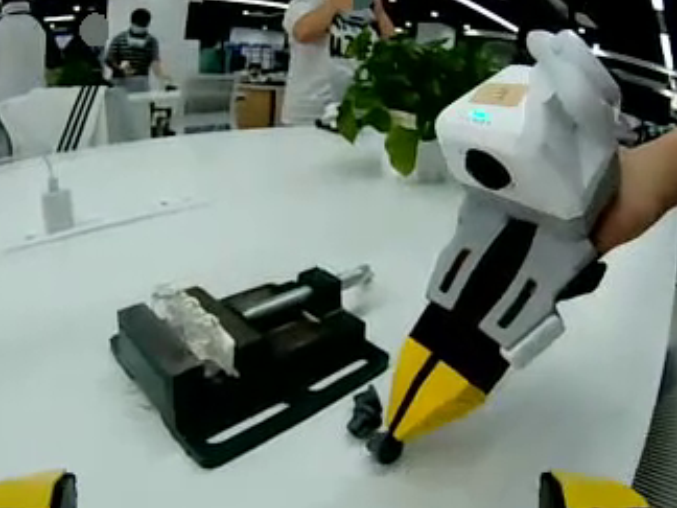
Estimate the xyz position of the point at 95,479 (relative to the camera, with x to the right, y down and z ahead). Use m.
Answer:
(-0.122, 0.113, 0.177)

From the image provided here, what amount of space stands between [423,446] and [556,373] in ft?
0.47

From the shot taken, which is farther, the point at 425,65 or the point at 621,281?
the point at 425,65

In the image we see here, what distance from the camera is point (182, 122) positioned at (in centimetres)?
292.8

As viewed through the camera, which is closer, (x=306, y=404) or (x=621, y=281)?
(x=306, y=404)

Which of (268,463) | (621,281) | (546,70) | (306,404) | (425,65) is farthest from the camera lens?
(425,65)

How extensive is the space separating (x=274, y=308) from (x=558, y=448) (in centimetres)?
20.8

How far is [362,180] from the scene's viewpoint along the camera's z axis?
0.81m

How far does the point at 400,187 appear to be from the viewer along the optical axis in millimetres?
792

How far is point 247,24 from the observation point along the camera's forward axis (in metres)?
5.37

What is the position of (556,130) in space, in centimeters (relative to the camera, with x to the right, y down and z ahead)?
(8.6, -4.9, 15.5)

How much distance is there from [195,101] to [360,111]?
2510 millimetres

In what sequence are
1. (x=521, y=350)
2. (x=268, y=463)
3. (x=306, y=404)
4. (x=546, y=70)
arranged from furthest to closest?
1. (x=306, y=404)
2. (x=268, y=463)
3. (x=521, y=350)
4. (x=546, y=70)

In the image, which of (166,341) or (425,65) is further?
(425,65)

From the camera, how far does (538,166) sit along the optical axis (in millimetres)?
160

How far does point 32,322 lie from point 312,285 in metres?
0.23

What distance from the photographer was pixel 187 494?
18.2 cm

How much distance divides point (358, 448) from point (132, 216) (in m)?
0.44

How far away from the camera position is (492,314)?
20.0cm

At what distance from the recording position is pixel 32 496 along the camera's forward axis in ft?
0.24

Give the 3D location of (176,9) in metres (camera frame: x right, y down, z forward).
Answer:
(-1.907, -3.068, 4.612)

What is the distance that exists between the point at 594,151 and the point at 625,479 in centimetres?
19.8

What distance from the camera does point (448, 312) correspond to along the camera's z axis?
8.76 inches
